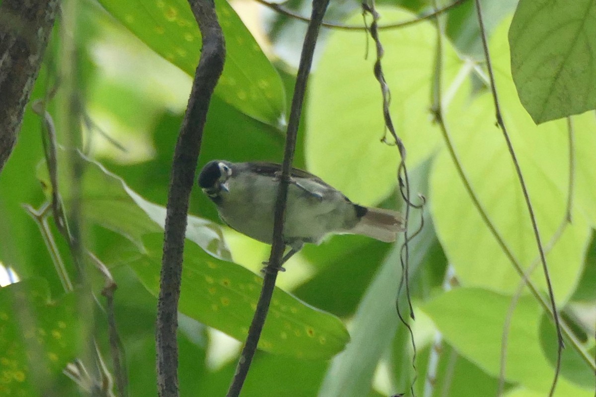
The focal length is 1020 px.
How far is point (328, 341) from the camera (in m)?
0.46
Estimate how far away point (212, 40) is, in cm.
38.6
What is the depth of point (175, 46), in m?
0.46
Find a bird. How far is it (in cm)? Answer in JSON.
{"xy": [303, 206], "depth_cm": 62.2}
